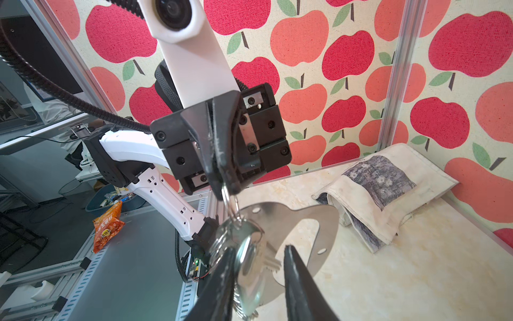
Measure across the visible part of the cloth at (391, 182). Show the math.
True span ~ 34.6 cm
Edge pixels: (344, 225), (422, 155)
Span in pixels = sqrt((422 - 344)**2 + (225 - 155)**2) = 105 px
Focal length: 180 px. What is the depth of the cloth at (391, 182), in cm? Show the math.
Depth = focal length * true span / span in pixels = 180 * 34.6 / 105 = 59.3 cm
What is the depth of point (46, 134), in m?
0.655
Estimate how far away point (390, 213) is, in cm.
52.9
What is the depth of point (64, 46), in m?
0.507
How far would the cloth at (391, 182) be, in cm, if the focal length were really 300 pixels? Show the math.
Depth = focal length * true span / span in pixels = 300 * 34.6 / 105 = 98.9 cm
